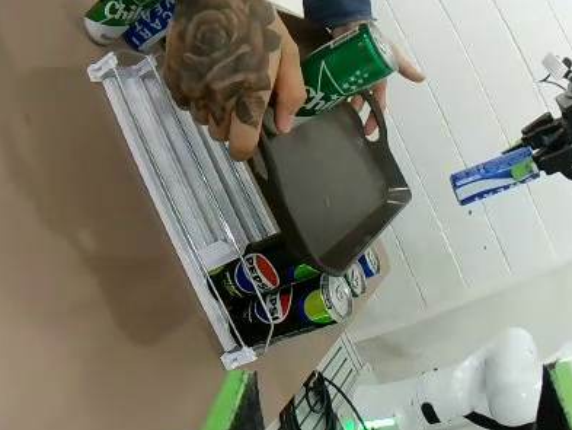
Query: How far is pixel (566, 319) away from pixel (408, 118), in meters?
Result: around 1.05 m
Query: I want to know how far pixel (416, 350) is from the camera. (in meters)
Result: around 2.19 m
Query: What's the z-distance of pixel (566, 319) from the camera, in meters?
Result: around 1.90 m
